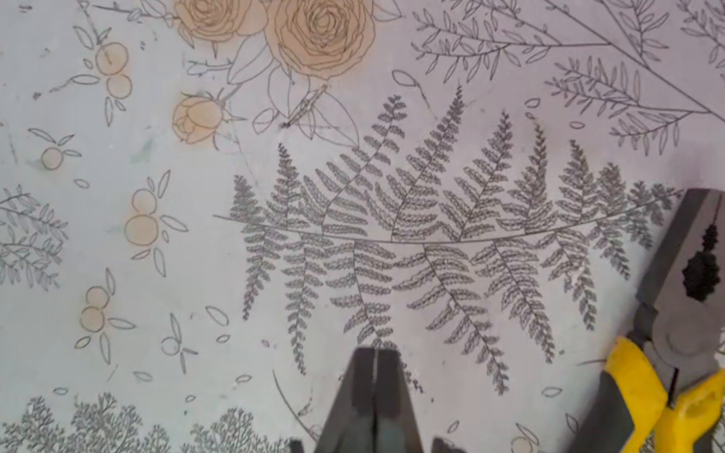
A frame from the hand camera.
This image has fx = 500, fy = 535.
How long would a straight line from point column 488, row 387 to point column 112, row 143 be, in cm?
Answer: 16.4 cm.
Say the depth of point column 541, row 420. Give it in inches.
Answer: 7.2 in.
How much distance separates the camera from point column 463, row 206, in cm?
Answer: 18.1 cm.
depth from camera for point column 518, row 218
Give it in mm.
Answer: 180 mm.
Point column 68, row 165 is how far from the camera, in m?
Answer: 0.191 m.
